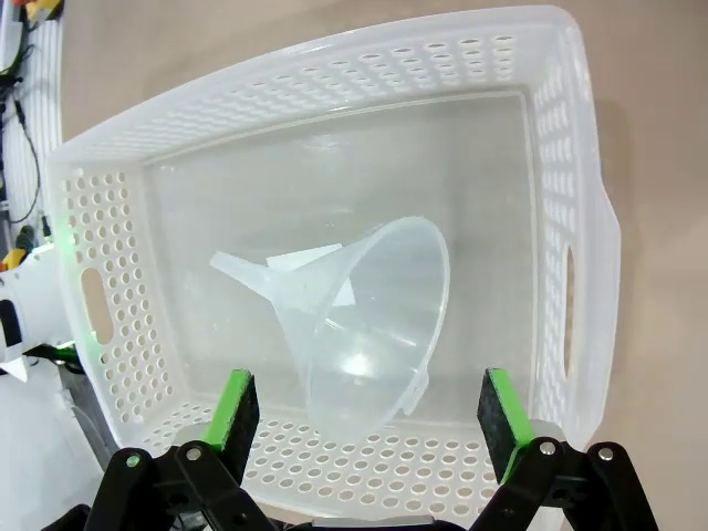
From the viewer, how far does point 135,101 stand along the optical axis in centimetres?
24.9

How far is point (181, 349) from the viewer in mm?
290

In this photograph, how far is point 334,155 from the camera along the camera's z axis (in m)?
0.21

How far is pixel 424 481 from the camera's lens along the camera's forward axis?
19.1cm

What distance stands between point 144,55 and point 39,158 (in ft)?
1.61

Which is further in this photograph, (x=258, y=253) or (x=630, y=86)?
(x=258, y=253)

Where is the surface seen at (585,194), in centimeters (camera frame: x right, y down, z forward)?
(7.4, -2.5, 11.4)

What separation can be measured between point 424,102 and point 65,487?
309.3 centimetres

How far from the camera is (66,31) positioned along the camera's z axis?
0.26 meters

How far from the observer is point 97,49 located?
0.25 metres

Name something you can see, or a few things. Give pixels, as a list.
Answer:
- clear funnel [354,315]

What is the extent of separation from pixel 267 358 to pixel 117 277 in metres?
0.12

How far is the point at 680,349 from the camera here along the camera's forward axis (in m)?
0.17

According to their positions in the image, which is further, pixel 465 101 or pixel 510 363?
pixel 510 363

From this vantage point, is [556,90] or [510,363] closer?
[556,90]

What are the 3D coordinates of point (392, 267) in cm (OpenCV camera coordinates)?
(1.9, -0.3, 21.6)

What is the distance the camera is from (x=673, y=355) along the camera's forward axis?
172 millimetres

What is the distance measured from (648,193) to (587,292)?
8.8cm
